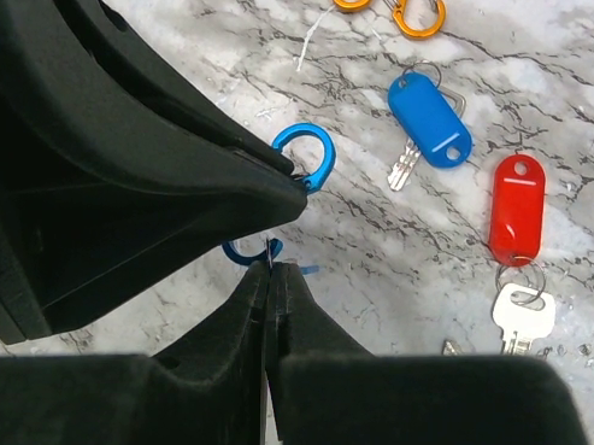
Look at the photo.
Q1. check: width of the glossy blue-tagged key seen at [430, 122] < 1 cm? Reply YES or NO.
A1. NO.

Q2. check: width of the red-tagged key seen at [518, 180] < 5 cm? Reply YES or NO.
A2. YES.

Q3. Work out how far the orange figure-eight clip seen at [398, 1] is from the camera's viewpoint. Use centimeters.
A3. Relative to the camera, the orange figure-eight clip seen at [398, 1] sits at a depth of 22.2 cm.

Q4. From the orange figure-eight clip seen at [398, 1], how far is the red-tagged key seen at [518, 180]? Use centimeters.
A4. A straight line from the orange figure-eight clip seen at [398, 1] to the red-tagged key seen at [518, 180] would be 9.9 cm long.

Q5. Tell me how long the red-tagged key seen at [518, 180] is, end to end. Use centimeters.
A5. In the real world, the longest dimension of the red-tagged key seen at [518, 180] is about 4.8 cm.

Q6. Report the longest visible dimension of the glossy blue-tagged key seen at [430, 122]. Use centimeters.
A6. Lengthwise, the glossy blue-tagged key seen at [430, 122] comes in at around 4.8 cm.

